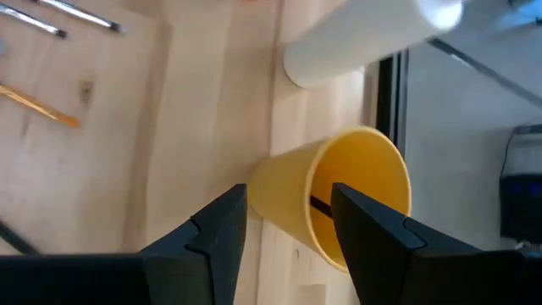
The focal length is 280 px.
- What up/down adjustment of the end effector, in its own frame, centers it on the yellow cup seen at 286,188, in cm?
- The up/down move of the end effector in its own frame that lines it up with the yellow cup seen at 286,188 is 2.3 centimeters down.
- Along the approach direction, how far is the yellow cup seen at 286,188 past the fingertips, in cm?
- For the fingertips to be even with the yellow cup seen at 286,188, the arm must advance 5.0 centimeters.
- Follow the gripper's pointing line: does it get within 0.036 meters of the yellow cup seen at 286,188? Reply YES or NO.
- YES.
